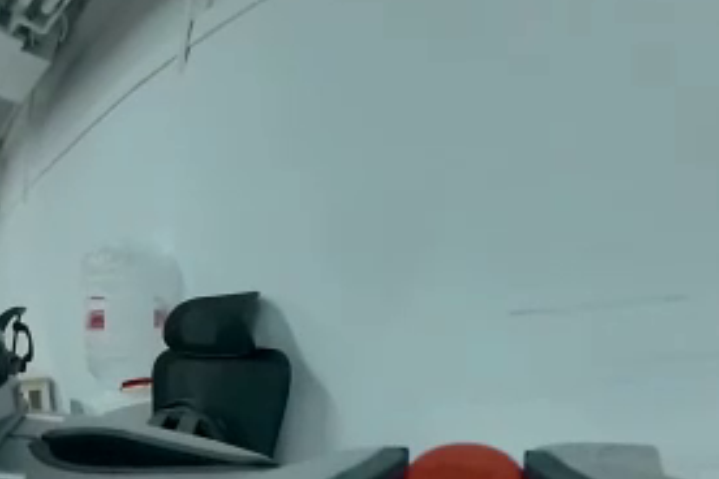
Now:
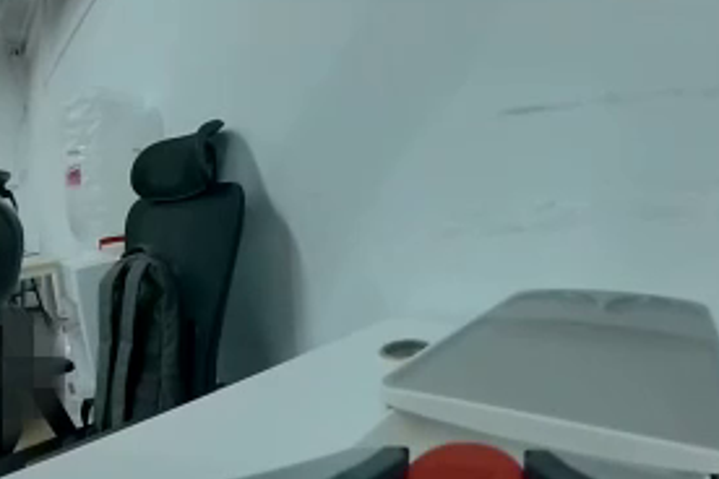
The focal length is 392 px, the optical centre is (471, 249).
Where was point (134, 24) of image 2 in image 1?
[144, 169]
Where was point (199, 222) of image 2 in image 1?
[239, 382]
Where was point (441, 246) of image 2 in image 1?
[464, 408]
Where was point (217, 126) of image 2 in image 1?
[254, 296]
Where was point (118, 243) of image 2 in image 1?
[142, 386]
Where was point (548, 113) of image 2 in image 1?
[540, 316]
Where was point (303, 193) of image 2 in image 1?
[340, 362]
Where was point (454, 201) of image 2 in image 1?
[473, 376]
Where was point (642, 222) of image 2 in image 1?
[608, 388]
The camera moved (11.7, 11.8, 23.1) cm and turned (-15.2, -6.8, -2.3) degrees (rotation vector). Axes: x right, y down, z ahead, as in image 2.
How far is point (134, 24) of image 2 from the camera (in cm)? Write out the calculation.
Same point in image 1: (144, 169)
Lens distortion: too large to triangulate
Depth ≈ 108.2 cm
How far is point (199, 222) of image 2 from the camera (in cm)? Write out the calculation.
Same point in image 1: (239, 382)
Lens distortion: too large to triangulate
Depth ≈ 74.0 cm
